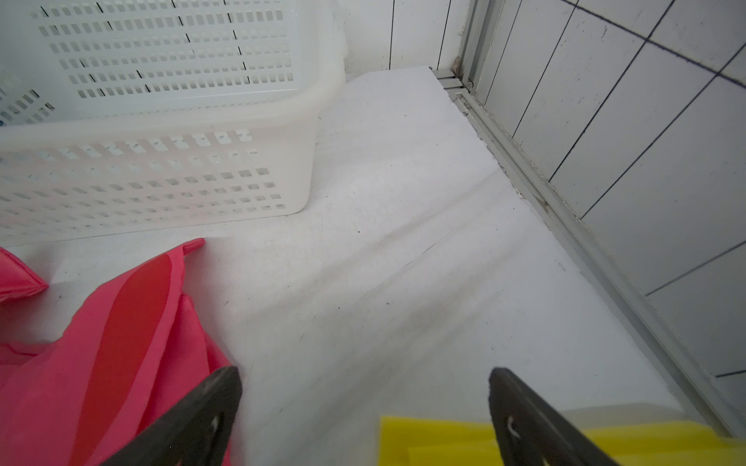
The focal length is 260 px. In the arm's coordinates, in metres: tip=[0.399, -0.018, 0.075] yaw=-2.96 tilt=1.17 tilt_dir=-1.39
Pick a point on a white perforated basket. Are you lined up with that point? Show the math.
White perforated basket: pixel (161, 177)
Where the gripper would land if it went straight down: (366, 411)
Error right in the picture ≈ -0.127 m
Error up in the picture ≈ 0.106 m
Picture right, in the arm's axes = (cos(yaw), sin(yaw)) = (cos(-2.96), sin(-2.96)) = (-0.984, -0.181)
Picture up, in the arm's axes = (-sin(yaw), cos(yaw)) = (0.181, -0.984)
Move = error right × picture right + error up × picture up = -0.127 × (-0.984, -0.181) + 0.106 × (0.181, -0.984) = (0.144, -0.081) m
New position = tip + move = (0.399, -0.018) + (0.144, -0.081) = (0.543, -0.099) m
Distance to move = √(0.144² + (-0.081)²) = 0.165 m
Lined up (within 0.02 m)? 0.165 ≥ 0.02, so no
